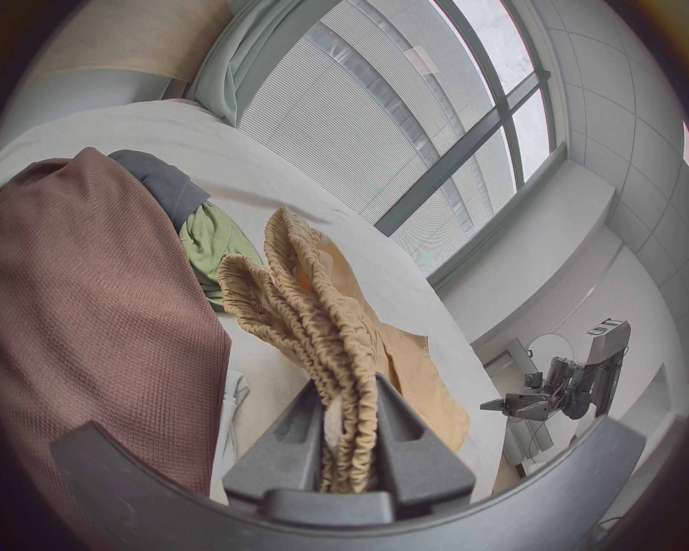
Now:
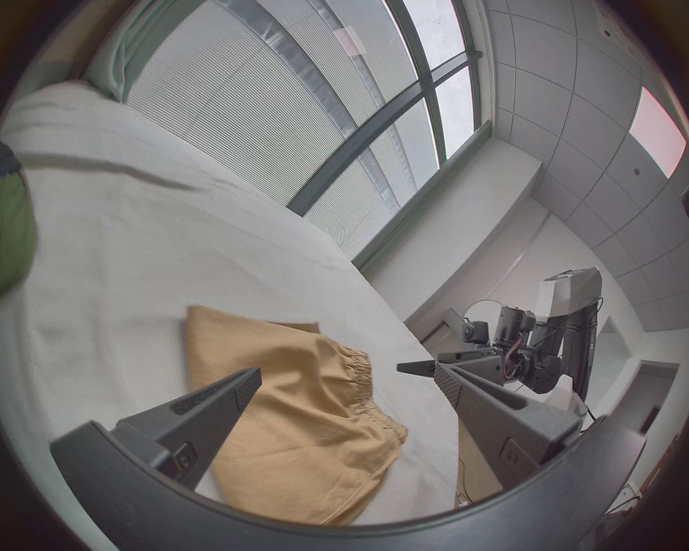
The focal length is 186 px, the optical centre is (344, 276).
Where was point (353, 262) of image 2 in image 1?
[429, 281]
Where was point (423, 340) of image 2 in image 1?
[486, 364]
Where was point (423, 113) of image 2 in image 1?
[500, 139]
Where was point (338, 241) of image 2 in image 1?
[417, 261]
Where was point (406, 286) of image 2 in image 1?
[475, 310]
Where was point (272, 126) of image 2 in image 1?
[367, 156]
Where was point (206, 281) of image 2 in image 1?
[367, 302]
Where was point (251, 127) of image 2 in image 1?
[349, 156]
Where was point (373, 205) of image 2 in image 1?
[451, 228]
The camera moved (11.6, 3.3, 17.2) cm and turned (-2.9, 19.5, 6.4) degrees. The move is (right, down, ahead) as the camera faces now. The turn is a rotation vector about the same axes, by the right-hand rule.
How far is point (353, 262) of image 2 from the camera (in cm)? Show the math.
In image 1: (429, 281)
Lens distortion: small
Without the rotation = (429, 281) rotated by (2.9, -19.5, -6.4) degrees = (360, 266)
Parallax in x = 360 − 353 = 7 px, too small to triangulate
Estimated depth ≈ 206.9 cm
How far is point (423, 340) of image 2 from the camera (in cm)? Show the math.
In image 1: (486, 364)
Lens distortion: too large to triangulate
Estimated depth ≈ 230.7 cm
